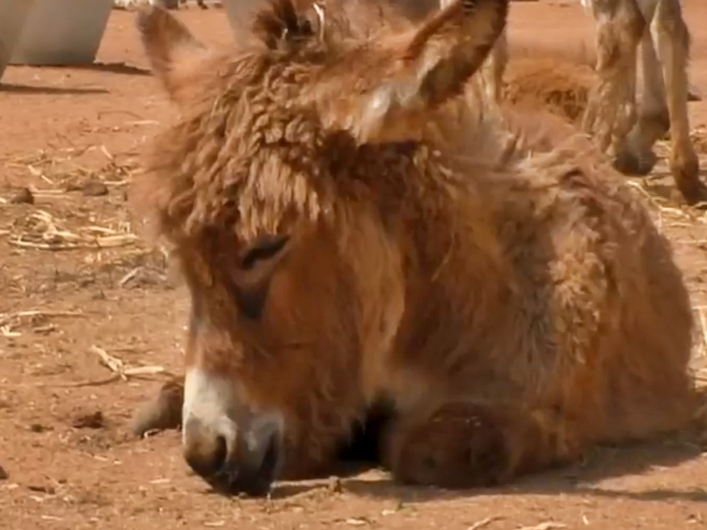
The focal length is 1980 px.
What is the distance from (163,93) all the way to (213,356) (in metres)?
0.78

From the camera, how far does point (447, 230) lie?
431cm

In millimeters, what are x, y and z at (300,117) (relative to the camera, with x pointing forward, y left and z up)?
(4099, 109, 305)

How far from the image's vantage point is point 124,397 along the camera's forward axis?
5196mm

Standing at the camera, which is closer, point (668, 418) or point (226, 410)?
point (226, 410)

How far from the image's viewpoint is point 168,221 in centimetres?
402

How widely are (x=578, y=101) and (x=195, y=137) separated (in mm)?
2877

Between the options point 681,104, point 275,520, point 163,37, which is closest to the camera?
point 275,520

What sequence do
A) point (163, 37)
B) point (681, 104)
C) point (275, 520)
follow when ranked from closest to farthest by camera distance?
point (275, 520) → point (163, 37) → point (681, 104)

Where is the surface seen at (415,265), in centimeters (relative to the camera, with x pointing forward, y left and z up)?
(433, -13, 0)

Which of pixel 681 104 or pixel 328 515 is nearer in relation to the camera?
pixel 328 515

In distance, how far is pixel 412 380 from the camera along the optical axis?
437cm

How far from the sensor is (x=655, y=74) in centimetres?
870

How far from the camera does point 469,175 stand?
173 inches

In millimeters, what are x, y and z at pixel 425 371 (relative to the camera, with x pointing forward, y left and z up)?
(4367, -157, -233)

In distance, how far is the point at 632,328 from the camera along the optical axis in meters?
4.65

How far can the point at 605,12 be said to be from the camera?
8078 mm

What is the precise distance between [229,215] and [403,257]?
0.47 m

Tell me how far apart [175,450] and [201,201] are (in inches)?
31.8

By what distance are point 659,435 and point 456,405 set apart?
2.29 feet

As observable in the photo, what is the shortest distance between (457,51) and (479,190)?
0.51m

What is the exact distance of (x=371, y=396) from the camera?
4309 millimetres

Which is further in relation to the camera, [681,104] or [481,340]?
[681,104]
